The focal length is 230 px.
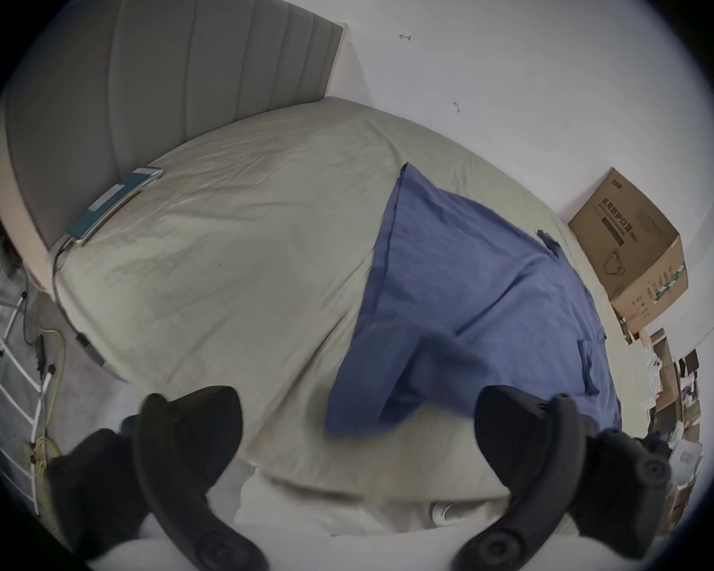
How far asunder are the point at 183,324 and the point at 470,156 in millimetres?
1025

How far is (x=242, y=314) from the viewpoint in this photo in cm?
16.8

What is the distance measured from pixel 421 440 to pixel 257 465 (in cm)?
12.5

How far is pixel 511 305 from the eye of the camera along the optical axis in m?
0.268

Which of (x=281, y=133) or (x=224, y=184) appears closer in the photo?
(x=224, y=184)

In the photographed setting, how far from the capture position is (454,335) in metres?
0.214

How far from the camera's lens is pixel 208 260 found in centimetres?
18.4

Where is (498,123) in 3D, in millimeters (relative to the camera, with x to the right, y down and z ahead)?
(650, -746, 730)

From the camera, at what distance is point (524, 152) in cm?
77.9

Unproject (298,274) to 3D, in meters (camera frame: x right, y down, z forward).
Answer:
(-0.054, -0.010, 0.206)

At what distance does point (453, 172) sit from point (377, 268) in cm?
47.3

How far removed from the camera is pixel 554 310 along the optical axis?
11.88 inches

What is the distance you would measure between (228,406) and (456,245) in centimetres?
32.2

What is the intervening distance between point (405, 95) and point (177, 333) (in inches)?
45.47

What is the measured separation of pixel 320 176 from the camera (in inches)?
12.51

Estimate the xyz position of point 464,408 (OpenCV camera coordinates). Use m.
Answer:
(0.089, 0.103, 0.158)

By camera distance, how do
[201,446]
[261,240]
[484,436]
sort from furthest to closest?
[261,240] > [484,436] > [201,446]

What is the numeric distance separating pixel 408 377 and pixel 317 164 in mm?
342

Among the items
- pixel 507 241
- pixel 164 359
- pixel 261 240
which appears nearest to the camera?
pixel 164 359

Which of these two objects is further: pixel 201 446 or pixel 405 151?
pixel 405 151

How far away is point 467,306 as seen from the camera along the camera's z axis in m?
0.243

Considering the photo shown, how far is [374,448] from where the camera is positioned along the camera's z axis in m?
0.139

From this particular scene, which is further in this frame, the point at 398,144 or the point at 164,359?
the point at 398,144
